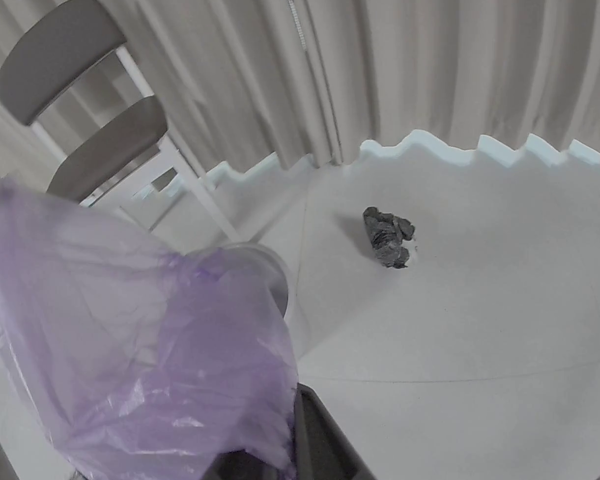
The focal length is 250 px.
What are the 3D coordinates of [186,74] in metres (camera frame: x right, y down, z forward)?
(-0.322, -0.490, 0.630)

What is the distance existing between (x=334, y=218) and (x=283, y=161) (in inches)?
11.49

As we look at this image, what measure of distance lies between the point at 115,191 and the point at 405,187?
76.5cm

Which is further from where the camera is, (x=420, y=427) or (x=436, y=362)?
(x=436, y=362)

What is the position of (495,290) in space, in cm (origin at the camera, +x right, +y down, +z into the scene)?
(46.4, 11.2, 51.0)

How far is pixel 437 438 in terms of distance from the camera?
0.379 metres

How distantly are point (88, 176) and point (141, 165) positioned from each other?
4.23 inches

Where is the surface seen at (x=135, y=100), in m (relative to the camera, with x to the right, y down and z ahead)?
(-0.547, -0.482, 0.705)

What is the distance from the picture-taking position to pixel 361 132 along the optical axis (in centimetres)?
78.8

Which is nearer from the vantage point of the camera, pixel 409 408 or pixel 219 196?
pixel 409 408

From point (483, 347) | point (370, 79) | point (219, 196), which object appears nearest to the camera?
point (483, 347)

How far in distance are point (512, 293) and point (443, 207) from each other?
0.971ft

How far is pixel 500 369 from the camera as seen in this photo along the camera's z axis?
1.361 feet

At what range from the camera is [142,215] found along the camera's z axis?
103.5 cm

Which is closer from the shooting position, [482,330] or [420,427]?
[420,427]

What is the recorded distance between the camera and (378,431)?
41.9 centimetres

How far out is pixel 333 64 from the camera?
0.576 m

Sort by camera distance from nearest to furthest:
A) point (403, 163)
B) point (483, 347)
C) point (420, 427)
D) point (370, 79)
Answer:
point (420, 427) → point (483, 347) → point (370, 79) → point (403, 163)

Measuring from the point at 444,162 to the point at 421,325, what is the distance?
21.48 inches

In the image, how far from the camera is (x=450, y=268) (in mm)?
572

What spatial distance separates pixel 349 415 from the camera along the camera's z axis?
0.450m

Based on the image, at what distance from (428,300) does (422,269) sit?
0.263 feet

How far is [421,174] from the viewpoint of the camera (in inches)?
29.94
